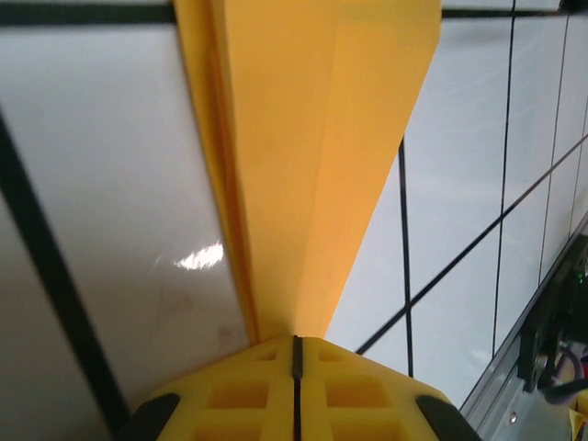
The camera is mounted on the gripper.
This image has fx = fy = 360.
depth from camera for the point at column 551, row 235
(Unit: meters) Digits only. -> 0.298
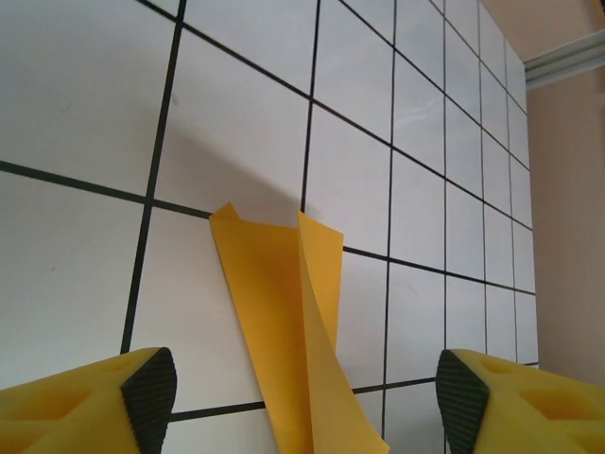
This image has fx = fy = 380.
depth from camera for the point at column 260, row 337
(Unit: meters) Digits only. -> 0.215
